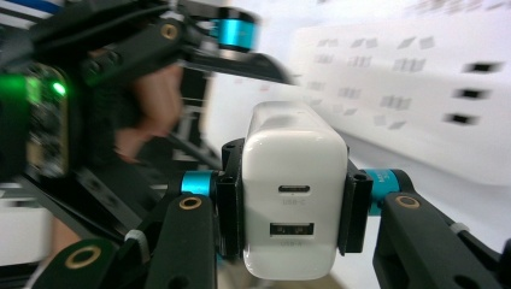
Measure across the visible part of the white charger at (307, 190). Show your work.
Real size ≈ 3.0 cm
Opposite edges: (244, 190), (342, 190)
Size in the image = 342 − 244 = 98 px
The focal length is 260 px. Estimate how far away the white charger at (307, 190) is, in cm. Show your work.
Distance = focal length × real size ÷ size in the image = 260 × 3.0 ÷ 98 = 8.0 cm
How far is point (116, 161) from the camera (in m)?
0.14
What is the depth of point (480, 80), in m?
0.14
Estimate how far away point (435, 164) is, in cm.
14.9
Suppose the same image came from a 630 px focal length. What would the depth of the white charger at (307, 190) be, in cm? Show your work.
Distance = focal length × real size ÷ size in the image = 630 × 3.0 ÷ 98 = 19.3 cm
